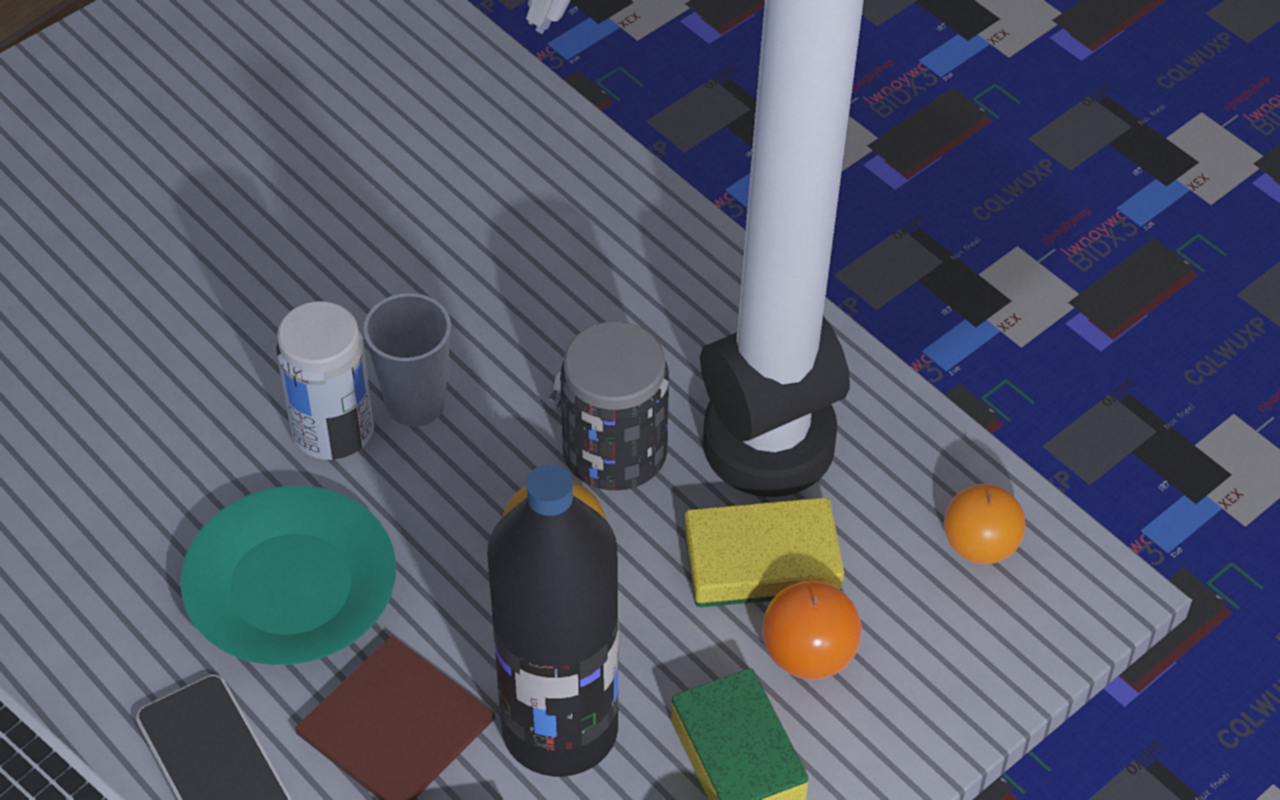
Question: For this photo, is the point at (613, 29) or the bottle near (555, 627) closer to the camera?
Answer: the bottle near (555, 627)

Question: How far away from the viewer does the sponge near (738, 741) sit? No need to be exact. Write numbers in words.
Answer: one hundred eighty-one centimetres

Question: How far away does the point at (159, 513) sit from the point where this was shot? No need to be exact. Write numbers in words.
Answer: one hundred ninety-seven centimetres

Question: Quick one: depth of the jar near (614, 406)? No need to be exact. Write numbers in words.
Answer: one hundred ninety centimetres

Question: Tell me how far into the scene the point at (1207, 526) sits, measured from the camera. No need to be exact. Write numbers in words.
Answer: two hundred ninety-seven centimetres

Question: Determine the distance from the jar near (614, 406) to the bottle near (555, 627). No need to be exact. Write numbers in words.
Answer: twenty-eight centimetres

